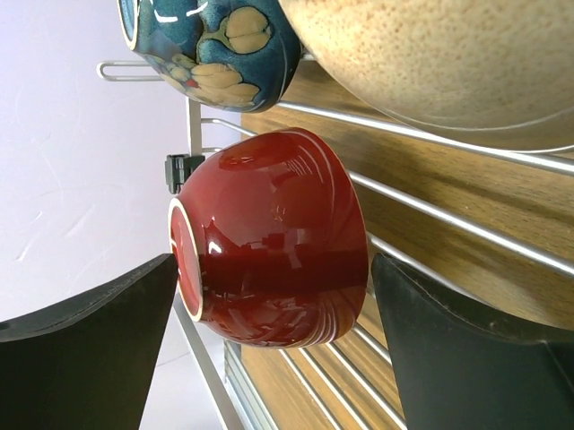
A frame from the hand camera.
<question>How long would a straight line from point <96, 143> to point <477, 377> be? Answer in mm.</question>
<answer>365 mm</answer>
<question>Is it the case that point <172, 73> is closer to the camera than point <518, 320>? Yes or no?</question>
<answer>No</answer>
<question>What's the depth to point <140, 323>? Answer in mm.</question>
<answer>115 mm</answer>
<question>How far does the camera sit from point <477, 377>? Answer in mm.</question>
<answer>68 mm</answer>
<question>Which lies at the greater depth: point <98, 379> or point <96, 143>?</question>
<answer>Point <96, 143></answer>
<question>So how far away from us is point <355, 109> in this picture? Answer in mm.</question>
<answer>205 mm</answer>
